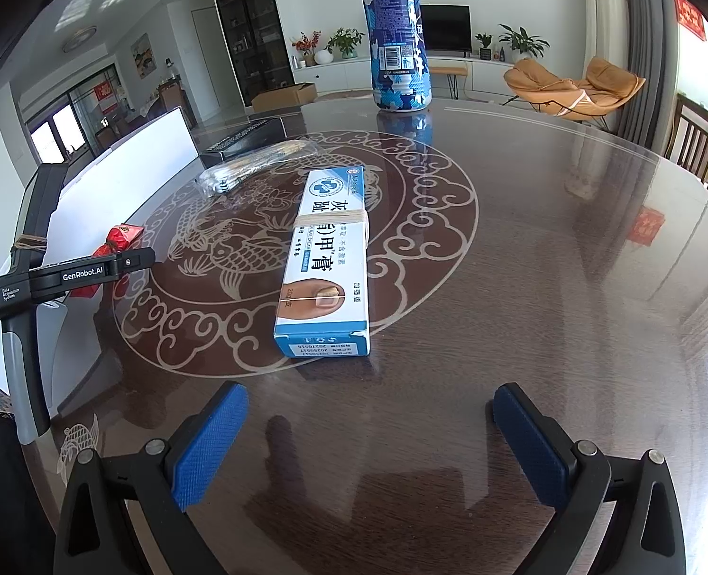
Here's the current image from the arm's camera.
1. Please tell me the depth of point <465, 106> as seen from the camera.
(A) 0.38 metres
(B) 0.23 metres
(A) 0.38 metres
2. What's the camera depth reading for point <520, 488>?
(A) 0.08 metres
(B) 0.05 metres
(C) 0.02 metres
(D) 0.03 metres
(A) 0.08 metres
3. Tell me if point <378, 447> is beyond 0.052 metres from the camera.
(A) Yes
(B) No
(A) Yes
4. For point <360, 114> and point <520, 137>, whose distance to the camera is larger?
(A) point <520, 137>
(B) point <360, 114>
(B) point <360, 114>
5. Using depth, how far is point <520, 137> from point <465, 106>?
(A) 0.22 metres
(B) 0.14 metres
(B) 0.14 metres
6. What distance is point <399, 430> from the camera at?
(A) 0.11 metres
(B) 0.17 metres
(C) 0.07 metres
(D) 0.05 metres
(A) 0.11 metres
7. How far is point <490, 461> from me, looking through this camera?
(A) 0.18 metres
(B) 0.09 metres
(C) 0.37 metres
(B) 0.09 metres
